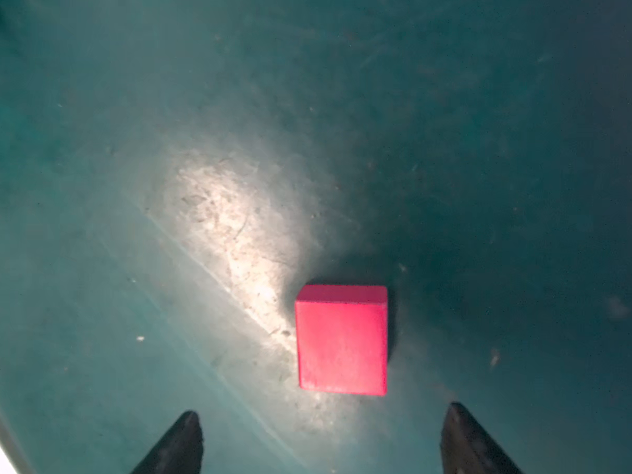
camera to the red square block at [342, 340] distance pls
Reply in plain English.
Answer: 12 centimetres, roughly.
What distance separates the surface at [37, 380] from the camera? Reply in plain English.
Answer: It's about 16 centimetres away.
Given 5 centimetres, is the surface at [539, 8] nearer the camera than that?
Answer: No.
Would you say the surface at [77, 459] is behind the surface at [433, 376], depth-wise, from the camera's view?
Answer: Yes.
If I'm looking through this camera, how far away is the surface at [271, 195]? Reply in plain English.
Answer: I'd estimate 12 centimetres.
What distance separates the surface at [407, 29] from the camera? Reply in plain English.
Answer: It's roughly 11 centimetres from the lens.
